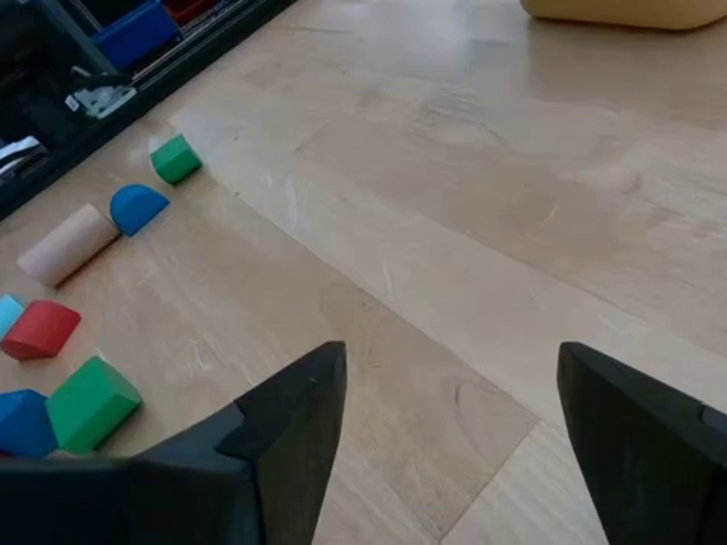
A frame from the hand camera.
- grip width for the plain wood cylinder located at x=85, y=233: 2.9 centimetres
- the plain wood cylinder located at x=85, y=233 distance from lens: 34.3 centimetres
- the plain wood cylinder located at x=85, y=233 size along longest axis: 6.1 centimetres
